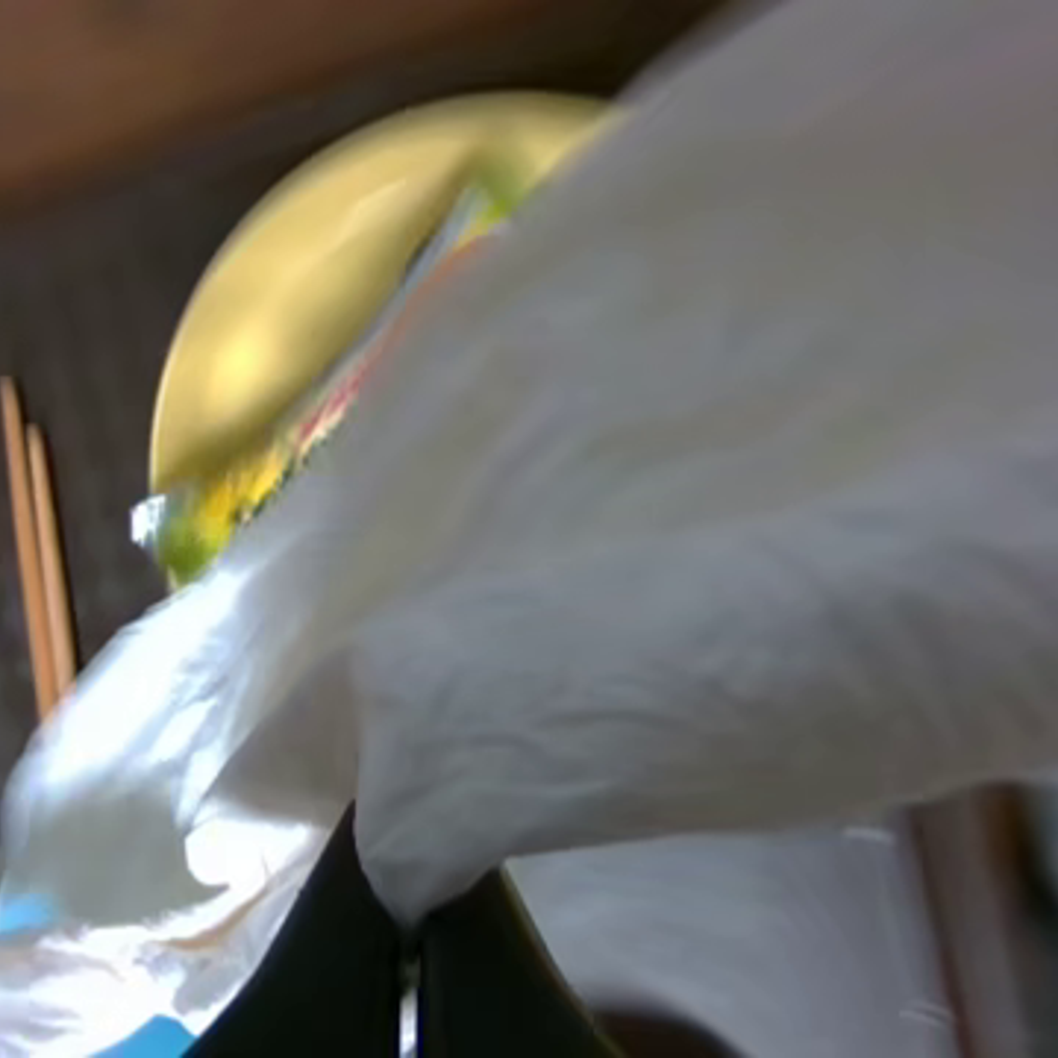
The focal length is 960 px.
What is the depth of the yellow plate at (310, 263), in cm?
26.0
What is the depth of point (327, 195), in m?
0.25
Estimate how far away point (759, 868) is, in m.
0.26
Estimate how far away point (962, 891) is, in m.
0.25
